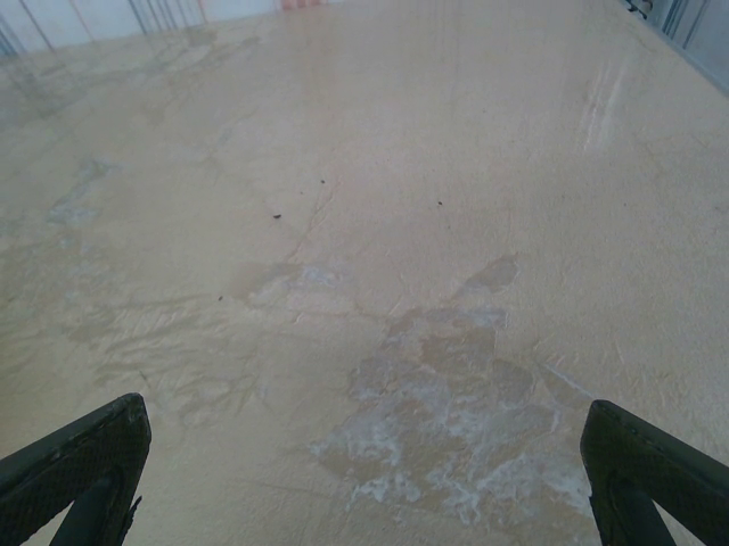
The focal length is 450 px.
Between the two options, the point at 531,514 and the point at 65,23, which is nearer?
the point at 531,514

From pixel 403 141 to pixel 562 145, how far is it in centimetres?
8.6

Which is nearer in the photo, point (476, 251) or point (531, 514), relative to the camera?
point (531, 514)

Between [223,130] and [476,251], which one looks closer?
[476,251]

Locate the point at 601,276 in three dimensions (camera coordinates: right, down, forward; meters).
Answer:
(0.101, 0.003, 0.187)

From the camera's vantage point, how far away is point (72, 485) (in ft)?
0.232

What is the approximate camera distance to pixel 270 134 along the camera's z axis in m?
0.277

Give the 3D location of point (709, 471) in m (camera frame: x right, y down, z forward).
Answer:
(0.052, 0.030, 0.066)

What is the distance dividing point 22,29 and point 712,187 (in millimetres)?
519

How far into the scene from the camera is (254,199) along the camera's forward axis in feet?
0.793

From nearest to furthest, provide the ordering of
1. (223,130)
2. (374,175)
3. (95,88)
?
(374,175), (223,130), (95,88)

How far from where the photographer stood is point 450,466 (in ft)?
0.486

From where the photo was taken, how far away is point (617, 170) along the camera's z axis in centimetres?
22.6

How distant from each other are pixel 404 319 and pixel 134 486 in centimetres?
11.8

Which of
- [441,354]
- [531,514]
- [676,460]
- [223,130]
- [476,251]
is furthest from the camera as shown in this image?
[223,130]

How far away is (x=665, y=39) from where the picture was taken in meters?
0.299

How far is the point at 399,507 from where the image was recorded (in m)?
0.142

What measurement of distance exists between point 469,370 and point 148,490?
12.2cm

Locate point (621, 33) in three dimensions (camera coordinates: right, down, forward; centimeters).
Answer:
(18.0, -16.4, 30.8)

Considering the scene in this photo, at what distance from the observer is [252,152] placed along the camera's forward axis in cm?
26.7

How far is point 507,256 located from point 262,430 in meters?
0.125

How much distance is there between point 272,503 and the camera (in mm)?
147

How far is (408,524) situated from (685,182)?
0.203m
